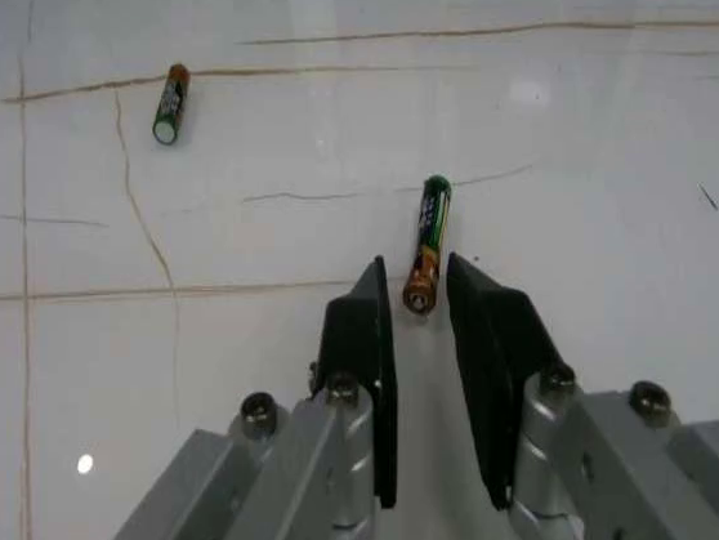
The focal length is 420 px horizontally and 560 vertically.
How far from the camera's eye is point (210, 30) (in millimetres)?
211

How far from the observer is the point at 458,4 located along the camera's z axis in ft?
0.69

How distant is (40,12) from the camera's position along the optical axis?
9.00 inches

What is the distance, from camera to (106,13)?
22.2 centimetres
